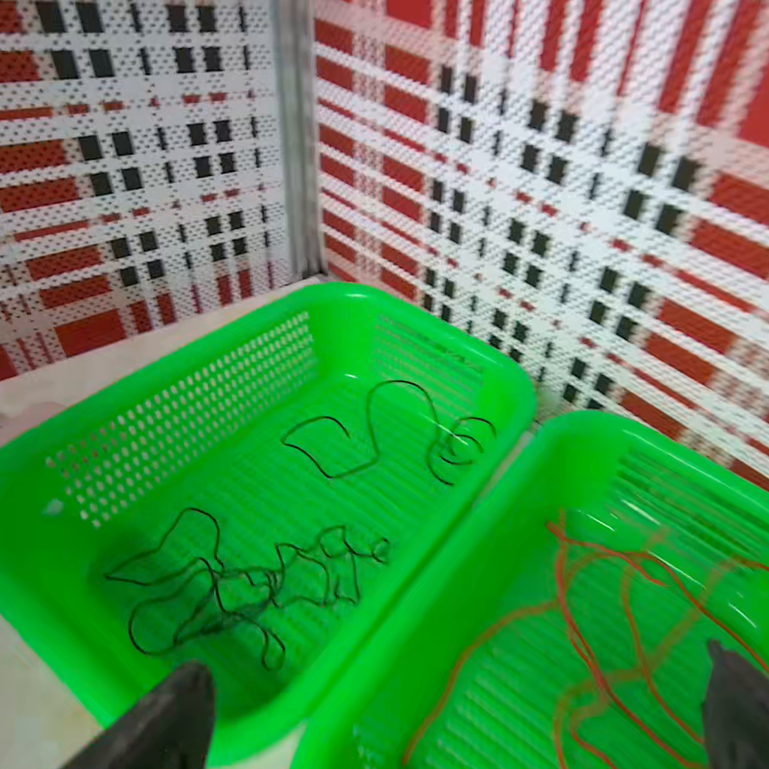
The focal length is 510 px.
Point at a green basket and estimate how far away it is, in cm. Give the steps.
Position in the image: (85, 540)
Endpoints: (58, 676), (423, 311)
Size in the image = sqrt((423 - 58)^2 + (676 - 311)^2) = 516 px
Physical size ≈ 37.3 cm
Distance = focal length * physical size / size in the image = 510 * 37.3 / 516 = 36.9 cm
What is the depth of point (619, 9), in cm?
36.7
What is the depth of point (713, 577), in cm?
43.0
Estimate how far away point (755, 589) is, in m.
0.412
